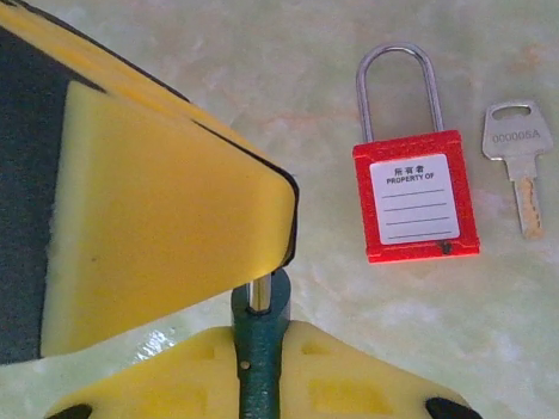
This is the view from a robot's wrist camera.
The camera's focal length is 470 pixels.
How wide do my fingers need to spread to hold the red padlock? About 0.038 m, judging by the image.
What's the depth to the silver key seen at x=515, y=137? I'd estimate 0.176 m.
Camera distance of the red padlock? Looks like 0.169 m.
